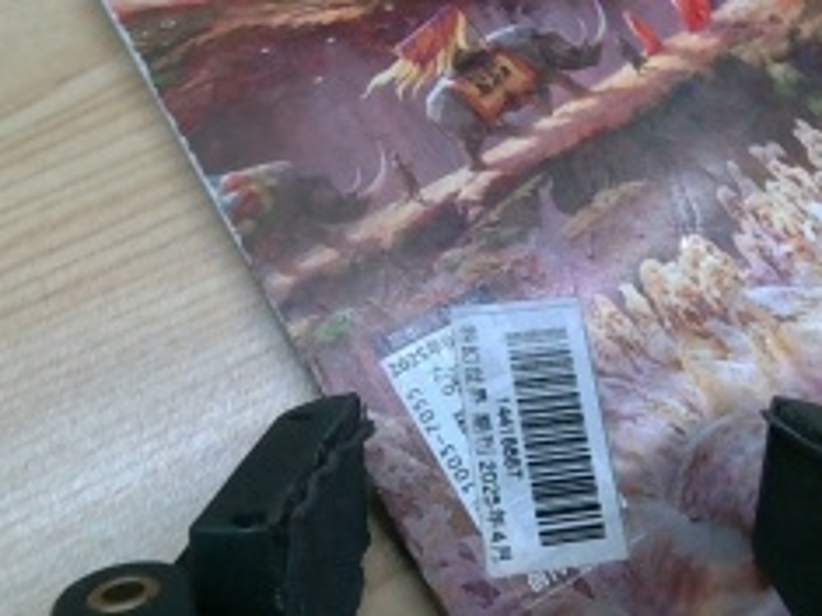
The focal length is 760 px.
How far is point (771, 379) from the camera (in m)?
0.114
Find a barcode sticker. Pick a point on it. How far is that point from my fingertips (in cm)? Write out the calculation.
Where the fingertips would meet: at (555, 461), depth: about 11.4 cm
Barcode sticker: at (536, 442), depth: about 10.7 cm
Forward = object depth - fingertip depth = 10.7 - 11.4 = -0.7 cm
Right of the fingertips: about -0.3 cm
Down from the fingertips: about -0.3 cm
Straight-line distance = sqrt(forward^2 + right^2 + down^2) = sqrt((-0.7)^2 + (-0.3)^2 + (-0.3)^2) = 0.8 cm
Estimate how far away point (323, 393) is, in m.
0.110
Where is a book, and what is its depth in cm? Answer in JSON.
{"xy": [617, 211], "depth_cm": 12.2}
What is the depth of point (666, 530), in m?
0.105
